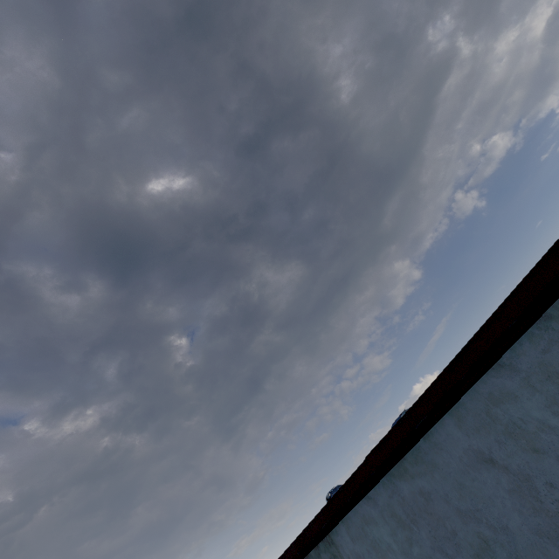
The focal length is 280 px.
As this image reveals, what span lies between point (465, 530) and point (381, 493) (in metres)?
0.95

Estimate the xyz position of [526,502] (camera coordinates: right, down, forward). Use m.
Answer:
(2.16, 1.95, 2.44)

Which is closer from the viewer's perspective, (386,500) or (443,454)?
(443,454)

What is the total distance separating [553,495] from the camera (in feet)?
7.57

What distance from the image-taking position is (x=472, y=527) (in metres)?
2.76

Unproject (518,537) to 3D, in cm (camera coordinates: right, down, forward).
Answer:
(212, 229, 248)

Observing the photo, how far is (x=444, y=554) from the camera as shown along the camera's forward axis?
2.96 metres

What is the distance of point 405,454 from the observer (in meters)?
3.27

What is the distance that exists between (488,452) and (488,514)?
0.59 meters

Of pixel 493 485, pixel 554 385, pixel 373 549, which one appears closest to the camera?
pixel 554 385

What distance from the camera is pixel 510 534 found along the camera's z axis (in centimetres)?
253

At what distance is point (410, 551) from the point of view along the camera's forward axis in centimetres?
325

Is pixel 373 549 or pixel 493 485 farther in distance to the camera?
pixel 373 549

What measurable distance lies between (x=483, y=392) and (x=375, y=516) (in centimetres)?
230

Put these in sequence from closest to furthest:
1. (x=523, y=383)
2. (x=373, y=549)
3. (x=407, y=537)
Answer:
(x=523, y=383), (x=407, y=537), (x=373, y=549)

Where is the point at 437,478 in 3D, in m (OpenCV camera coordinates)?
(1.70, 2.15, 3.02)

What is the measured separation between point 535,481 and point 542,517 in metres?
0.28

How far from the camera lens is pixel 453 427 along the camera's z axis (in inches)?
114

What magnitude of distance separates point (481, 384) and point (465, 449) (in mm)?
701

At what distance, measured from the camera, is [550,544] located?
232 centimetres

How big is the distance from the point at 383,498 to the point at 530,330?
271cm

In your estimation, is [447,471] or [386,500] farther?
[386,500]

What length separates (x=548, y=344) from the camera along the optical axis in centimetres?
233
